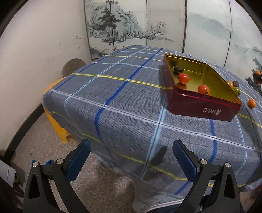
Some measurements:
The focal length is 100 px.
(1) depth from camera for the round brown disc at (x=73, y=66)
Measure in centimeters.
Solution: 127.4 centimeters
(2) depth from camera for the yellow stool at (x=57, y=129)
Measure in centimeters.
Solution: 66.0 centimeters
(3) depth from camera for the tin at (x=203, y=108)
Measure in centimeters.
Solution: 14.4 centimeters
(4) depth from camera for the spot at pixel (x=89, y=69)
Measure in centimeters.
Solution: 33.4 centimeters
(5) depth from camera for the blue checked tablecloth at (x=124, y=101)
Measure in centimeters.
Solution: 19.4 centimeters
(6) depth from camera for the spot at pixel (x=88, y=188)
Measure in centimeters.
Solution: 51.8 centimeters
